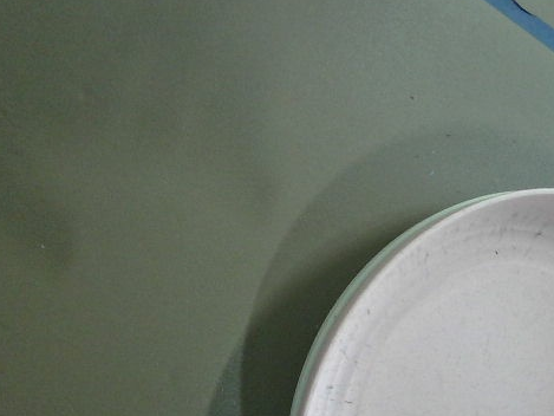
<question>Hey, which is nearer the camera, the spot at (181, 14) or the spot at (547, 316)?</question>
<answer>The spot at (181, 14)</answer>
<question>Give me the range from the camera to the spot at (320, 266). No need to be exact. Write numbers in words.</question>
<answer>Two hundred forty-nine millimetres</answer>
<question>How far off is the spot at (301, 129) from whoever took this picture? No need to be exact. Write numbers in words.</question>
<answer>Two hundred forty-one millimetres</answer>
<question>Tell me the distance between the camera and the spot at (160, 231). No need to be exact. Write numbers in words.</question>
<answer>Two hundred twenty-nine millimetres</answer>
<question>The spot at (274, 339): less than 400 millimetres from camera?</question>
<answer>Yep</answer>
